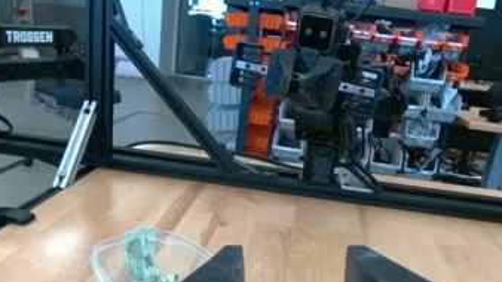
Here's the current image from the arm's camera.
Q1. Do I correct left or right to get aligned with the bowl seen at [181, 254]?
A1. left

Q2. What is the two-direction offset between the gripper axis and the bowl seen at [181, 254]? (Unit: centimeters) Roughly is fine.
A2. left: 8; down: 19

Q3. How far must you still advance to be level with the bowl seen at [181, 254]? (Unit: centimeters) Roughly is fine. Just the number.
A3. 35

